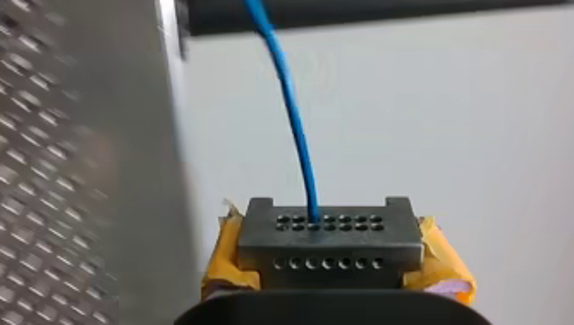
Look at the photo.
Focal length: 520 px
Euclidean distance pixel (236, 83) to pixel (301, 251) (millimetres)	847
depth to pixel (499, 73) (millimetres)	1080
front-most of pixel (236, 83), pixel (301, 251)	pixel (301, 251)
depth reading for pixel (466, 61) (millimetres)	1054
